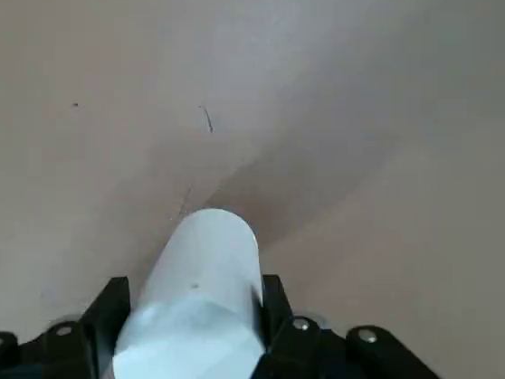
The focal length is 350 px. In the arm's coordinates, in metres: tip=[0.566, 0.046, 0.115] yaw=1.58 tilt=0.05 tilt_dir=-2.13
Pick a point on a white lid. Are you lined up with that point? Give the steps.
White lid: at (196, 298)
Spot straight below the gripper: (197, 286)
Gap right in the picture ≈ 0.004 m
Gap up in the picture ≈ 0.013 m, ignoring height (the point only appears below the landing spot because of the viewpoint)
Picture right, in the arm's axes = (cos(yaw), sin(yaw)) = (cos(1.58), sin(1.58)) = (-0.009, 1.000)
Picture up, in the arm's axes = (-sin(yaw), cos(yaw)) = (-1.000, -0.009)
Move = gap right · picture right + gap up · picture up = 0.004 · (-0.009, 1.000) + 0.013 · (-1.000, -0.009) = (-0.013, 0.004) m
New position = tip + move = (0.566, 0.046) + (-0.013, 0.004) = (0.553, 0.050) m
Length of the move = √((-0.013)² + 0.004²) = 0.014 m
Lined up (within 0.02 m)? 0.014 < 0.02, so yes
